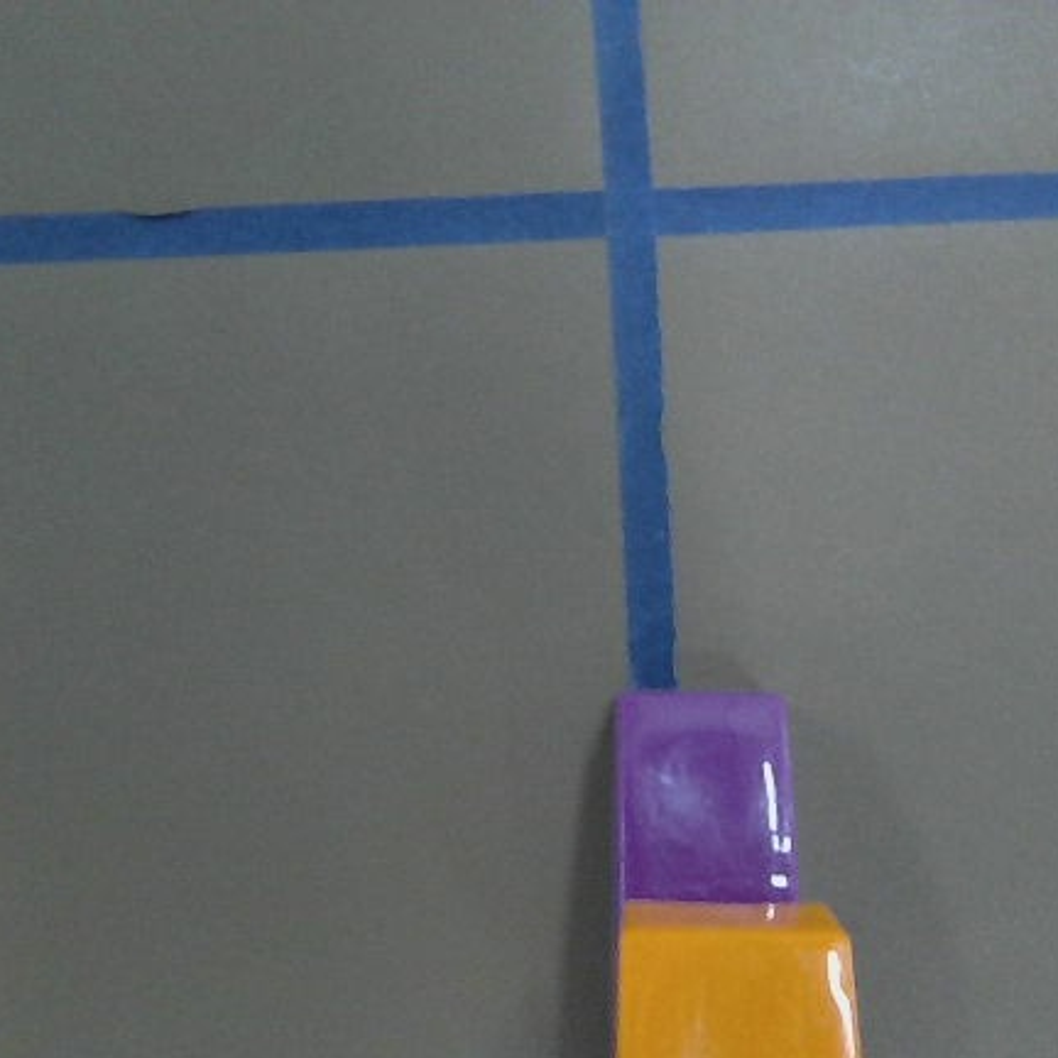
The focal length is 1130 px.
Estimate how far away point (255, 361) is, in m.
0.23
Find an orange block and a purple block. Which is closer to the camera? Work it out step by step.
Orange block: at (738, 1042), depth ≈ 14.8 cm
Purple block: at (699, 794), depth ≈ 19.2 cm
Comparison: 14.8 < 19.2
Closer to the camera: orange block
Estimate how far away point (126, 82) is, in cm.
23.0
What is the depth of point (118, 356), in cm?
22.6
